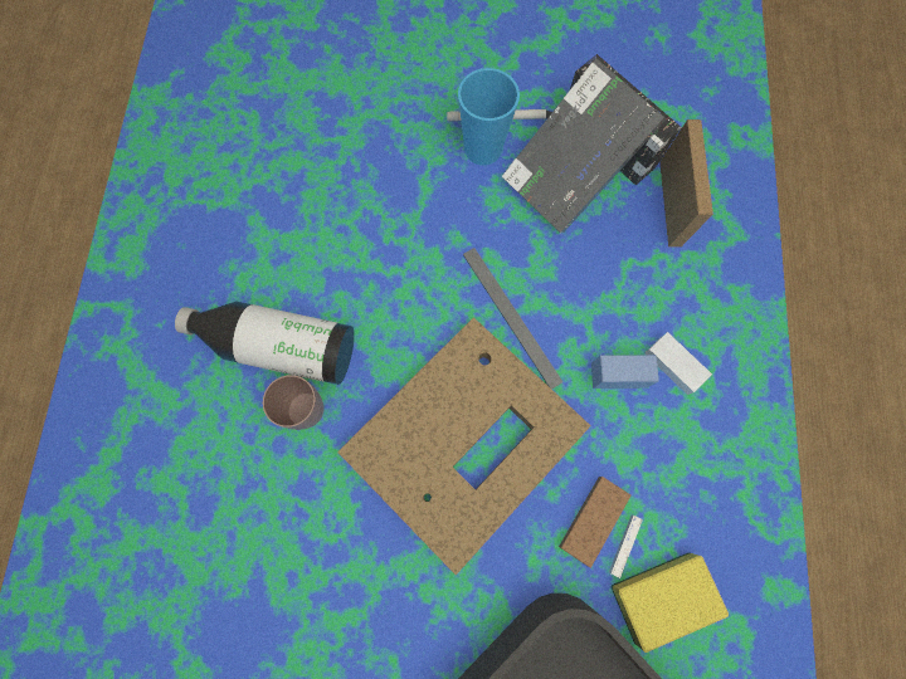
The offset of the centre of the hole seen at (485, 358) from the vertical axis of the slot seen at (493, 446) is 100 mm.
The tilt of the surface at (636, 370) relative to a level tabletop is 0°.
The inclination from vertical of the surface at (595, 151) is 53°.
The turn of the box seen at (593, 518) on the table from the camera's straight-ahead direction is 32°.
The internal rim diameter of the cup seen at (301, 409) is 51 mm.
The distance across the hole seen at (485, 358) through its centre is 15 mm.
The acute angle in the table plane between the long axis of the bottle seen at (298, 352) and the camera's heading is 79°.
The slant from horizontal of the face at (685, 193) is 90°.
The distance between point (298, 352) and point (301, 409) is 83 mm.
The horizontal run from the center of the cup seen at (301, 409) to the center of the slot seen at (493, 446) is 220 mm.
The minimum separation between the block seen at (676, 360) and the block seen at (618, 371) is 10 mm.
